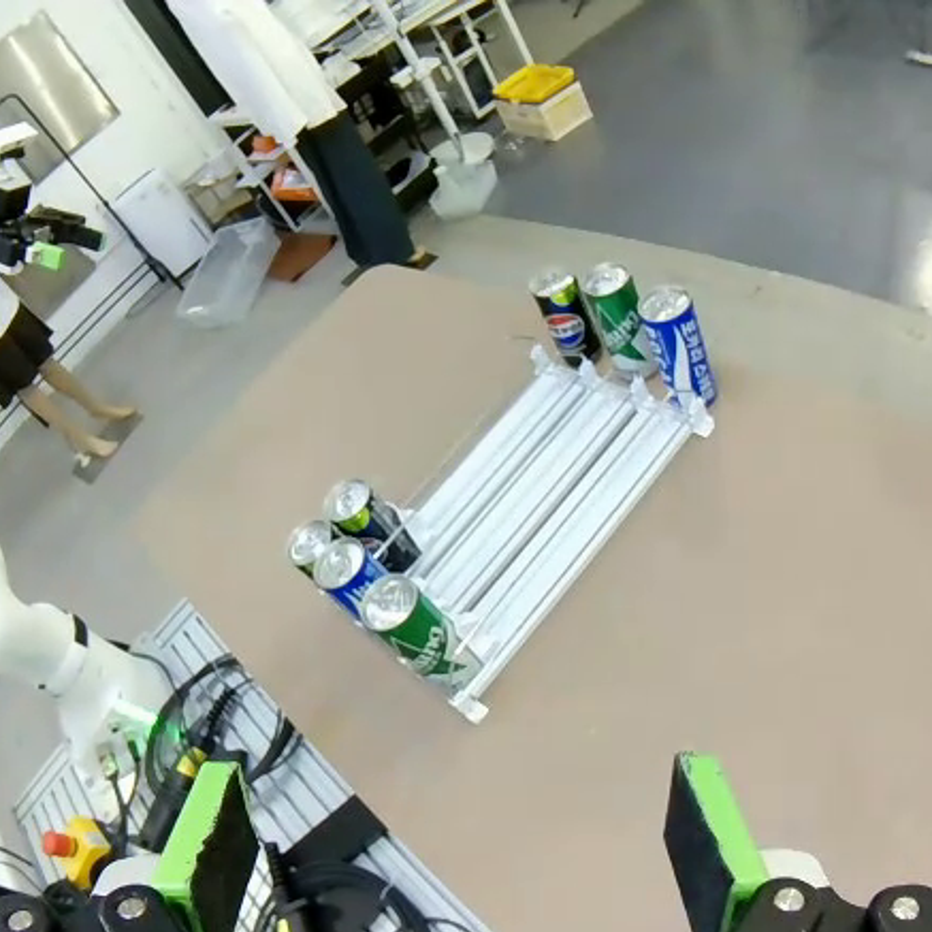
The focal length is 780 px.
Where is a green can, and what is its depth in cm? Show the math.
Location: (402, 617)
Edge pixels: (399, 653), (440, 613)
Span in the image = sqrt((440 - 399)^2 + (653 - 613)^2) = 57 px
Real span ≈ 4.7 cm
Depth = focal length * real span / span in the image = 780 * 4.7 / 57 = 64.3 cm
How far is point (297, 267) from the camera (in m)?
3.322
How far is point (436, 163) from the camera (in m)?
3.129
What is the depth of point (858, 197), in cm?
216.7
